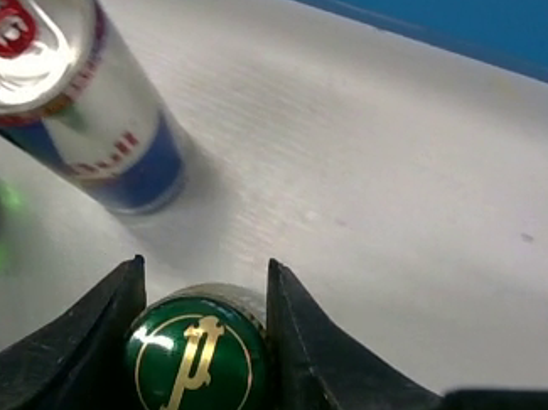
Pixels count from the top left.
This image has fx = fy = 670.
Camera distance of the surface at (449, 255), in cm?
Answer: 29.3 centimeters
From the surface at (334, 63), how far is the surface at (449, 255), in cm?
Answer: 10.4 centimeters
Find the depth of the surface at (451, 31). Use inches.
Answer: 12.1 inches
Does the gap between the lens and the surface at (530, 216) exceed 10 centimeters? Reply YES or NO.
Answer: YES
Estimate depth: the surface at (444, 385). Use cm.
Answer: 28.0 centimeters
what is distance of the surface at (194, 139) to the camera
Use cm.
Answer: 31.6 centimeters
